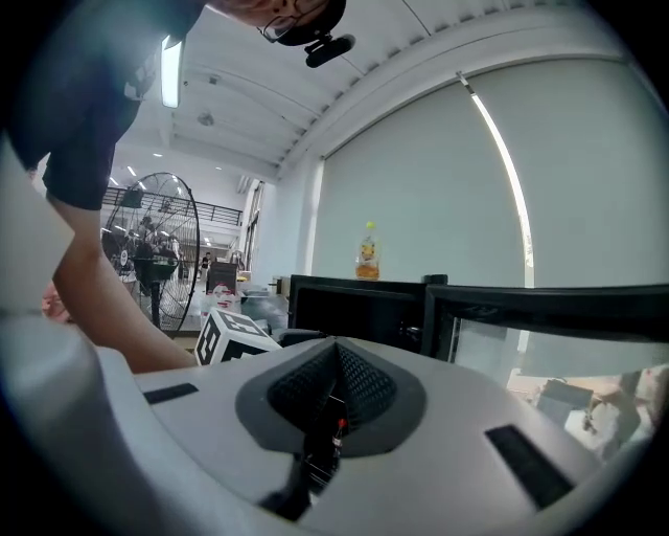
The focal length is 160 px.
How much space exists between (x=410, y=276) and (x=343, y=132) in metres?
1.621

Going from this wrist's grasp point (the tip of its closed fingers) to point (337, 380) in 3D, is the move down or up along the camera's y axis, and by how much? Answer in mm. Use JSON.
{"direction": "down", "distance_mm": 28}

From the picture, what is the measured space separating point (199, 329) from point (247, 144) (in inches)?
106.72

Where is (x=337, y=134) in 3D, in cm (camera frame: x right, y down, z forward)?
(-1.4, -143.8, 145.5)

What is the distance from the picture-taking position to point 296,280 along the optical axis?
0.421m

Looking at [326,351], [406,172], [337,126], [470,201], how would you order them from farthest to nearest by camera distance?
[337,126] > [406,172] > [470,201] > [326,351]

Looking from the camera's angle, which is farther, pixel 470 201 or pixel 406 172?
pixel 406 172

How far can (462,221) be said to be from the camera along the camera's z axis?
0.704 meters

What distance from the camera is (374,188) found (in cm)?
117.3

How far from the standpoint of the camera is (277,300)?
146.6 centimetres

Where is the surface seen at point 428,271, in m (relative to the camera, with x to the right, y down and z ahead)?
(0.517, 0.040, 0.840)

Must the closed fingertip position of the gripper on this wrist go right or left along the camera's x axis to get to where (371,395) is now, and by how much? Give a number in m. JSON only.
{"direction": "right", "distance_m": 0.025}

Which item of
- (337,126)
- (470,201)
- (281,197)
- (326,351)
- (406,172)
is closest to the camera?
(326,351)

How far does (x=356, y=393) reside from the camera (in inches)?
3.09

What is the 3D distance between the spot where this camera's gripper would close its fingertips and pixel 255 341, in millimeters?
77

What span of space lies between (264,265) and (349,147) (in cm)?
214.8

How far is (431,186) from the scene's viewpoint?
840 mm

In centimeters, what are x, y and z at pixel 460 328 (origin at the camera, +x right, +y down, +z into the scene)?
(16.5, 8.6, 17.4)

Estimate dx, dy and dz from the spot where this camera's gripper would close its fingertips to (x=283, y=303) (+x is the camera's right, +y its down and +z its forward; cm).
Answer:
(-53.6, 32.8, 139.2)

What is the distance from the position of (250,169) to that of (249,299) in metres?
2.199

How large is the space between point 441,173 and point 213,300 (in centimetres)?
258.9

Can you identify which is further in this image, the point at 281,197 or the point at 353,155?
the point at 281,197

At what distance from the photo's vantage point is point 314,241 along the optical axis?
174.5 cm

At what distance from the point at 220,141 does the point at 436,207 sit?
2954 mm

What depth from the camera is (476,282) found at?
2.104ft

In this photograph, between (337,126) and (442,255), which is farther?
(337,126)

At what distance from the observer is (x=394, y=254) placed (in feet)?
3.322
